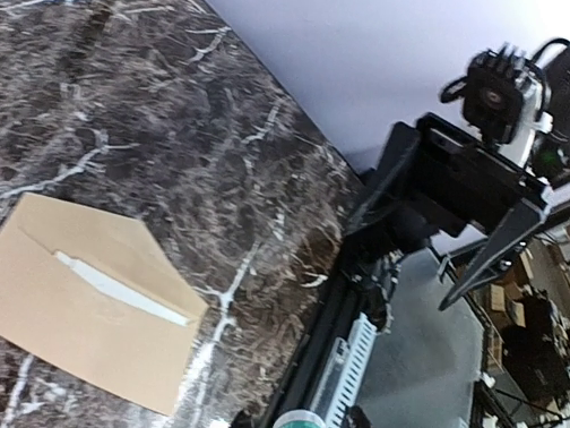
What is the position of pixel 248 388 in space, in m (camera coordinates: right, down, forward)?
(-0.041, 0.192, 0.397)

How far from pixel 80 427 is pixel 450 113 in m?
0.743

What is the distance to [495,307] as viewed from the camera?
3.094 m

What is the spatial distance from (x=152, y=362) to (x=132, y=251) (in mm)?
107

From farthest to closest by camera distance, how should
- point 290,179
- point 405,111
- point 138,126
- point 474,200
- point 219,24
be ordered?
point 405,111 → point 219,24 → point 290,179 → point 138,126 → point 474,200

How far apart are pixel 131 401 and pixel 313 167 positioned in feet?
1.559

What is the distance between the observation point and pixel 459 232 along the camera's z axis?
257 mm

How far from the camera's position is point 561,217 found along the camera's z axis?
2.207 ft

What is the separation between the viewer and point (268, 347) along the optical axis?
440mm

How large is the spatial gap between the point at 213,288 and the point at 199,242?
0.054 m

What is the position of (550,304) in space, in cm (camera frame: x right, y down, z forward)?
(249.3, 84.0, 299.9)

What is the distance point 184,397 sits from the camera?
0.343m

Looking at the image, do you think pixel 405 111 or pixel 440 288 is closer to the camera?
pixel 405 111

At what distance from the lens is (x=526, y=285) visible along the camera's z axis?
10.604 feet

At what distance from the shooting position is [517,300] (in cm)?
318.6

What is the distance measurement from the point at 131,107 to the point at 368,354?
48.2 cm

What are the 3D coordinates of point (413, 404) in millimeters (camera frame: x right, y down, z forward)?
(218, 324, 583)

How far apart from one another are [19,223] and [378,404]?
1.719 feet

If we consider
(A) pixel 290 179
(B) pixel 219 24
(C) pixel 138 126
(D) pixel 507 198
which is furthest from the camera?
(B) pixel 219 24

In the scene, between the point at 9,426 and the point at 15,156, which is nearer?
the point at 9,426

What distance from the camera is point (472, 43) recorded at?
1.942 ft

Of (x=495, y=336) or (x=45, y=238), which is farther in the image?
(x=495, y=336)

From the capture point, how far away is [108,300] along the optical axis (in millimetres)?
329
